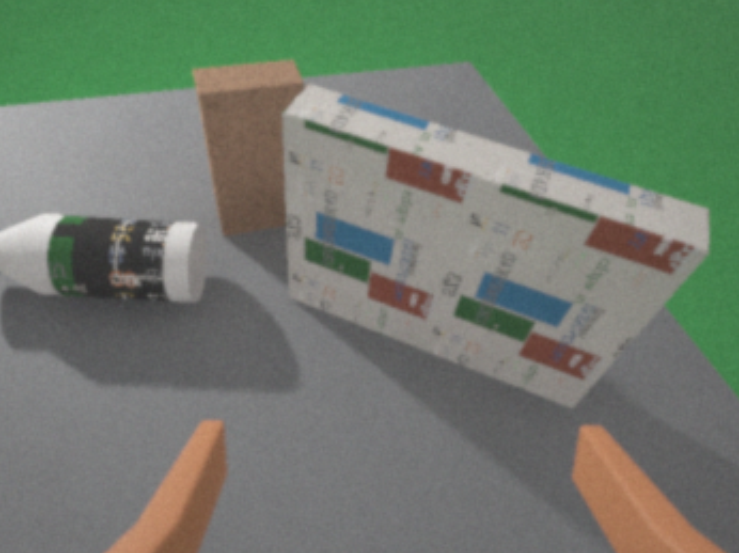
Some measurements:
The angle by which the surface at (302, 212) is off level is 90 deg.
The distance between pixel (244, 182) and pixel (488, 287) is 19.0 cm.
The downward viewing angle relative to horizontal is 50 deg.
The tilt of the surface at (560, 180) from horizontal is 0 deg.
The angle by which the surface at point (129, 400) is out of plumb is 90 deg.
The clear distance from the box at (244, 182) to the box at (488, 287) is 4.7 cm.
